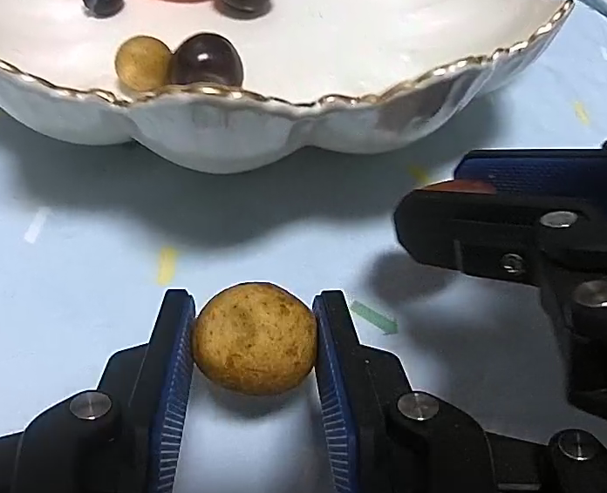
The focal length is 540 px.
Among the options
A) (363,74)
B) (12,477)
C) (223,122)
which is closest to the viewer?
(12,477)

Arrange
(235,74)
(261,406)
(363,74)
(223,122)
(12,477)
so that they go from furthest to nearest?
(363,74), (235,74), (261,406), (223,122), (12,477)

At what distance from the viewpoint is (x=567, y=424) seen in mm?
143

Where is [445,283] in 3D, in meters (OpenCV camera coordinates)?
(0.046, 0.013, 0.169)

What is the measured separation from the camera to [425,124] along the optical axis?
14.8 cm

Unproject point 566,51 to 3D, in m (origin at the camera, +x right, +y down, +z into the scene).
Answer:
(0.144, -0.099, 0.249)

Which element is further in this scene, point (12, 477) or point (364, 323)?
point (364, 323)

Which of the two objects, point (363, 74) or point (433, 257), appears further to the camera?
point (363, 74)

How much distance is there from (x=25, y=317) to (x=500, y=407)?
0.144 m

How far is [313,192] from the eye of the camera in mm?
186

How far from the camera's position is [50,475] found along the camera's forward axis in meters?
0.063

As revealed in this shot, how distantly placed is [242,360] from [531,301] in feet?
0.349

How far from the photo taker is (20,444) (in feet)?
0.223

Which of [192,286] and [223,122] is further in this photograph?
[192,286]

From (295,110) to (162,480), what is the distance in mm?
85

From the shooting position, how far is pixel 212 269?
165 mm

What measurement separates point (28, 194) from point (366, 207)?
0.120 metres

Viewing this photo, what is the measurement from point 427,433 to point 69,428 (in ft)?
0.178

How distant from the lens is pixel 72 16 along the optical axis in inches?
8.87

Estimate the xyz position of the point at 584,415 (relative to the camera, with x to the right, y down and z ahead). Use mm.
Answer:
(87, 55, 144)

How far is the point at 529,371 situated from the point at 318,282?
7.3 cm

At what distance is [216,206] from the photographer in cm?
17.9

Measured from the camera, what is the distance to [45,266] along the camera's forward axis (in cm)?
15.8
